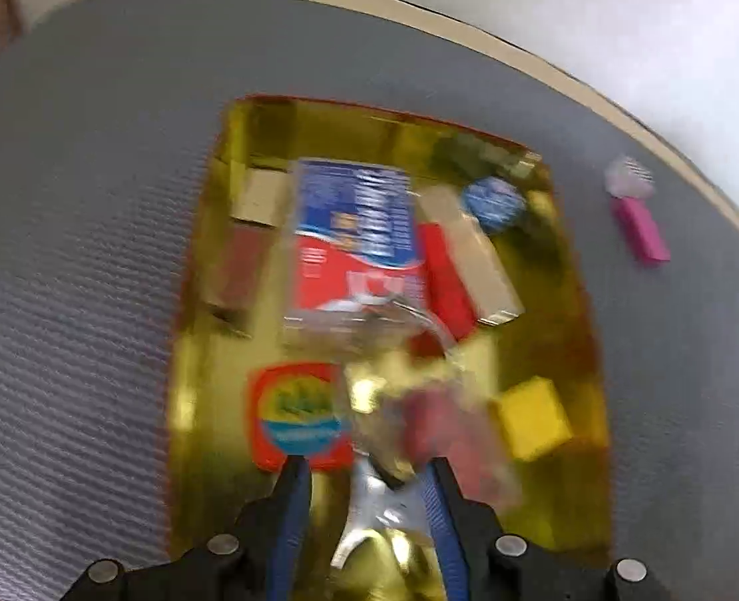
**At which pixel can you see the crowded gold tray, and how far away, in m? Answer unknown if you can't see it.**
213,364, 0.18 meters

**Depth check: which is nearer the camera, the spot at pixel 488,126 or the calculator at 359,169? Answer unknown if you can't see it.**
unknown

